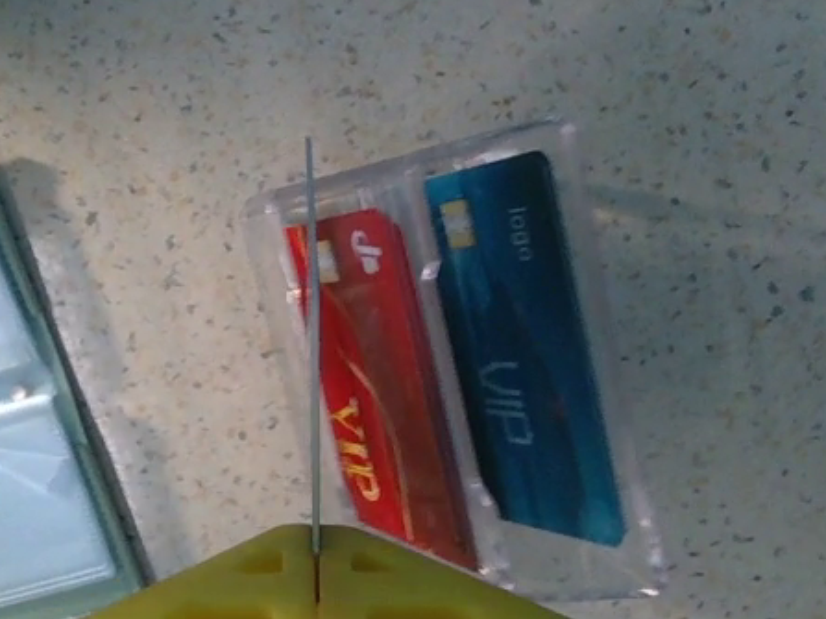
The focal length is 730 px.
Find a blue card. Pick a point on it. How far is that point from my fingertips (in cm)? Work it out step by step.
Where the fingertips would meet: pixel (318, 562), depth ~ 9.3 cm
Blue card: pixel (509, 287), depth ~ 15.9 cm
Ahead = object depth - fingertip depth = 15.9 - 9.3 = 6.6 cm
Right of the fingertips ~ 4.3 cm
Down from the fingertips ~ -3.6 cm
Straight-line distance = sqrt(ahead**2 + right**2 + down**2) = sqrt(6.6**2 + 4.3**2 + (-3.6)**2) = 8.7 cm
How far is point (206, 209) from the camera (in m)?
0.218
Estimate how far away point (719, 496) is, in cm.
20.7
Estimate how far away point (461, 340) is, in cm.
17.5
